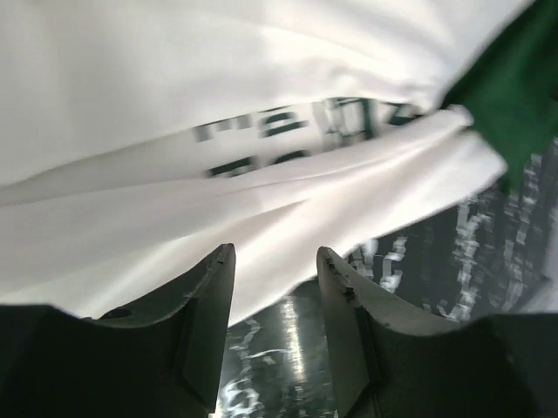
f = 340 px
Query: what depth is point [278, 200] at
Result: approximately 21.6 centimeters
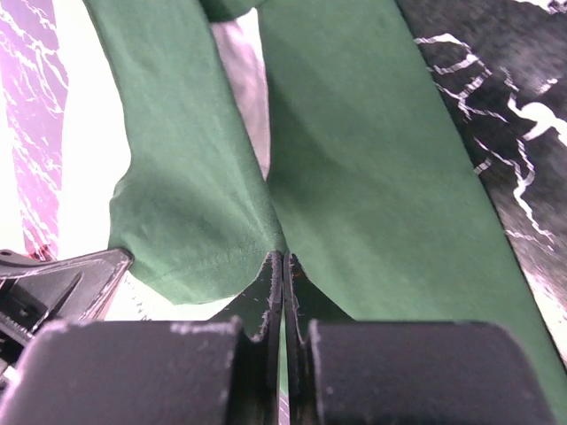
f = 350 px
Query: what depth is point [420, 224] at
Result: approximately 18.2 centimeters
